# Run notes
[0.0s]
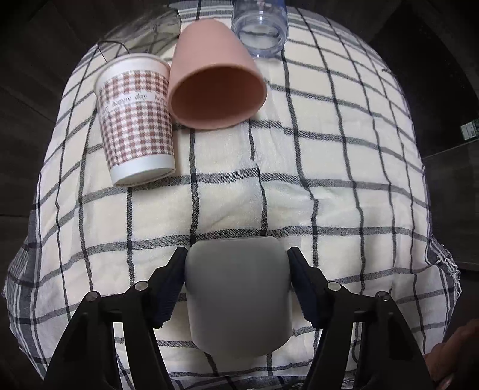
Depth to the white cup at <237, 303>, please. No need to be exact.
8 centimeters.
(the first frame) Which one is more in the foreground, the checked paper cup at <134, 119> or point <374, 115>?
The checked paper cup at <134, 119>.
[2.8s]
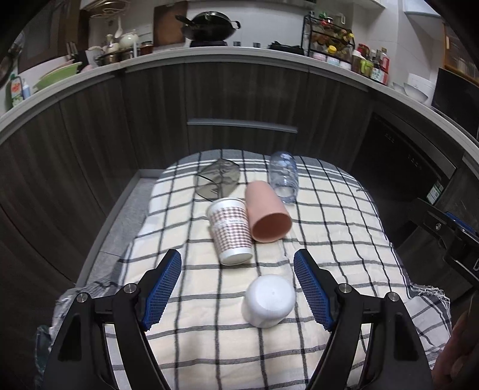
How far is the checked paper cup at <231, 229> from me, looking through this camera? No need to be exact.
27 centimeters.
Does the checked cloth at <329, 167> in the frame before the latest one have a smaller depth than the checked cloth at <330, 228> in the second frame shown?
Yes.
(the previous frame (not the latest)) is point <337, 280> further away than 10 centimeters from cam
Yes.
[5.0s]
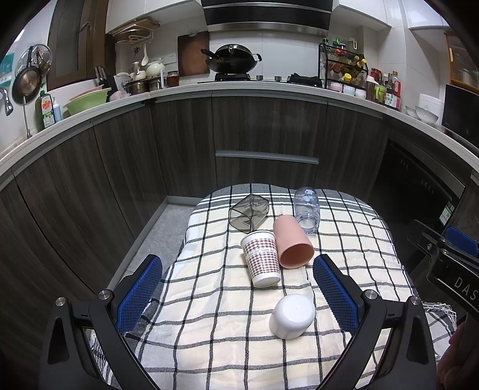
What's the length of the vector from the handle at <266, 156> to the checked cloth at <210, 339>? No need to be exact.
91 centimeters.
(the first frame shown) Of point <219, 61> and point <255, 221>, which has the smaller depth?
Point <219, 61>.
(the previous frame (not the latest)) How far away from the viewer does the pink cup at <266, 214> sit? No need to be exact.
28 centimeters.
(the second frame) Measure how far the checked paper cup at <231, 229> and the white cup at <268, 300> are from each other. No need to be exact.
12 centimeters.
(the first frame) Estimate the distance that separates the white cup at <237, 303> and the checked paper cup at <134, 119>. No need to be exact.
12 centimeters.
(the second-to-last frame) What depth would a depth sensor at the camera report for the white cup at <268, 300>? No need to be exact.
19 centimeters.
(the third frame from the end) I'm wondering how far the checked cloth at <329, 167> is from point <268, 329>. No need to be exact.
15 centimeters.
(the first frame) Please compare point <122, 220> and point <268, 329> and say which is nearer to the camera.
Point <268, 329>.
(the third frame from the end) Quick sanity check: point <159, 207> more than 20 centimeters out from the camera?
No.
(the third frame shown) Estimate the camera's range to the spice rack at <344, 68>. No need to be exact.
87 centimeters.
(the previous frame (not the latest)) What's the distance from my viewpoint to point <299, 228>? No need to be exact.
36 centimeters.
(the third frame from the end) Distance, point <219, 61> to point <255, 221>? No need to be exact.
12 centimeters.
